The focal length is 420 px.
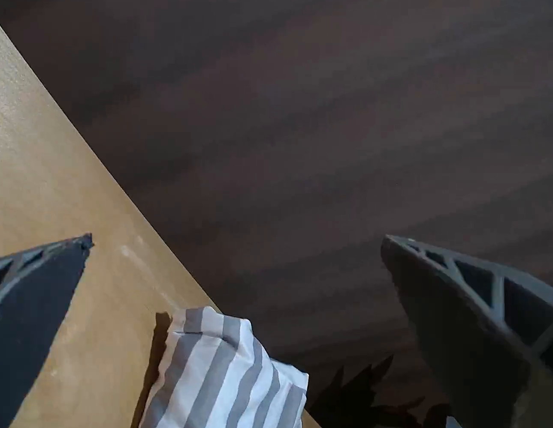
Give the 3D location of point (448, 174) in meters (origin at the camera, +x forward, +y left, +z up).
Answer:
(0.974, -0.401, 0.084)

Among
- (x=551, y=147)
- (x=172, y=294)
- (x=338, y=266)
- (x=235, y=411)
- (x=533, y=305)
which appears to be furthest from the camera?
(x=338, y=266)

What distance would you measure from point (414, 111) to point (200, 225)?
610 millimetres

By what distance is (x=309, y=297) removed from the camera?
128.3 centimetres

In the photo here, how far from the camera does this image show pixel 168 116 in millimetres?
904

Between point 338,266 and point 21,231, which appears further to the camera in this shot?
point 338,266

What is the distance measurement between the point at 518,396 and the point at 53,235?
26.9cm

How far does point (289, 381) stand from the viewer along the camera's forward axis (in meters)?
0.381

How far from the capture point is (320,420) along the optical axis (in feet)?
4.350

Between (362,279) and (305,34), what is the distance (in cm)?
72.0

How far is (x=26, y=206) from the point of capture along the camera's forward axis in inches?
9.73

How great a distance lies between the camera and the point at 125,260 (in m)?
0.332

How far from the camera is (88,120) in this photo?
0.921 metres

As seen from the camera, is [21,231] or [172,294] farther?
[172,294]

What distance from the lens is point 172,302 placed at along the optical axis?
382 millimetres

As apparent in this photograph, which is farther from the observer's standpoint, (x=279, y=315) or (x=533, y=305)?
(x=279, y=315)

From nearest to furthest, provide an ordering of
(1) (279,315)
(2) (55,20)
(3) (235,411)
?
(3) (235,411)
(2) (55,20)
(1) (279,315)

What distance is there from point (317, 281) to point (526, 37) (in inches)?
31.78

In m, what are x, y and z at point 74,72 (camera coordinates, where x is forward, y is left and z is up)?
(0.837, 0.444, 0.299)

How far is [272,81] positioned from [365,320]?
83.0cm

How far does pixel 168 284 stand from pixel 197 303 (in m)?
0.052

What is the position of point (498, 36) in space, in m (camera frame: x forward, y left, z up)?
(0.752, -0.436, 0.330)

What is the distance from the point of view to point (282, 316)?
4.431 feet
